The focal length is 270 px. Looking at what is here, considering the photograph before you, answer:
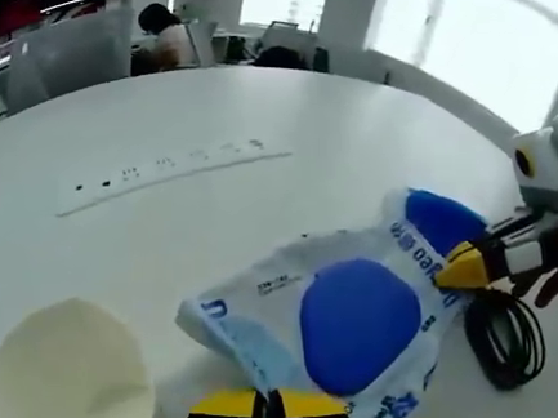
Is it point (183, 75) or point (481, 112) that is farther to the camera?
point (481, 112)

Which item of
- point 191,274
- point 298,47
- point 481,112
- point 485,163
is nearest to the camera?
point 191,274

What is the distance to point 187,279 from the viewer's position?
0.188m

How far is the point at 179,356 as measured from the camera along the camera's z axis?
143 millimetres

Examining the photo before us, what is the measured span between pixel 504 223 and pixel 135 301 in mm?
311

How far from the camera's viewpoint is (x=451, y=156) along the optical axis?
0.496 m

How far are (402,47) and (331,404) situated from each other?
2.716m

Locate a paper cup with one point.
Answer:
(67, 394)

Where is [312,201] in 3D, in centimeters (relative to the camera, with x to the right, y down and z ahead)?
(3.4, -0.7, 27.8)

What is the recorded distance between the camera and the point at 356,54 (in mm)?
2348

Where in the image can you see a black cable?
(508,339)

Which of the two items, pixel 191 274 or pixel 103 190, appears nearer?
pixel 191 274

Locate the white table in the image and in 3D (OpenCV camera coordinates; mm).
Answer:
[177,216], at (-92, 4, 236)

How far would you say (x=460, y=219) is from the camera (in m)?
0.262

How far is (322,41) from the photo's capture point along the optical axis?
2.586 m

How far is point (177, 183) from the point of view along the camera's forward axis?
0.273m

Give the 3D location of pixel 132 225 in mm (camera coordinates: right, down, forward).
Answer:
(-132, 10, 221)

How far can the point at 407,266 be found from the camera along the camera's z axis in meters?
0.211

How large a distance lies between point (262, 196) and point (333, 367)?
17.9 centimetres

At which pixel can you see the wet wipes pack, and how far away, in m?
(334, 323), 0.149 m

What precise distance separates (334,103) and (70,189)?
0.520 meters
